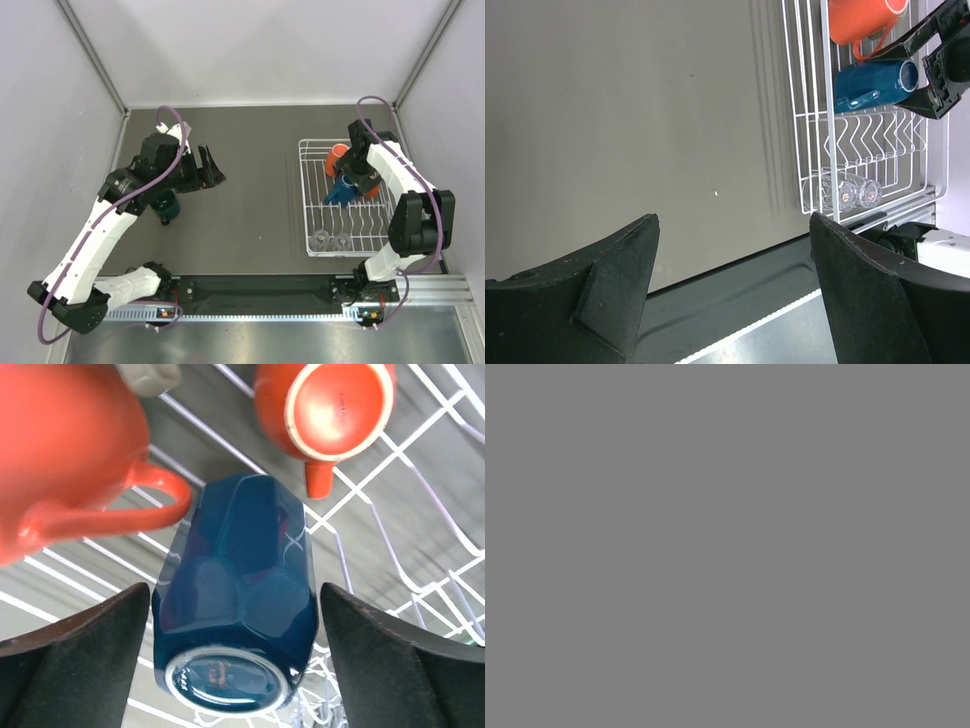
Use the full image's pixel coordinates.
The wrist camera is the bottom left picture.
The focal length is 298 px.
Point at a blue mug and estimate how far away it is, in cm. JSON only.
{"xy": [235, 568], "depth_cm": 11.6}
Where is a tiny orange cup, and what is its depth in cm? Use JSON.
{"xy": [334, 402], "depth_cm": 10.7}
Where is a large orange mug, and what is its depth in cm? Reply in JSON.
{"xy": [60, 455], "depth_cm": 10.4}
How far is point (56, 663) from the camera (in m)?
0.07
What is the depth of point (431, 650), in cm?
7.0
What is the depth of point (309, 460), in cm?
12.9
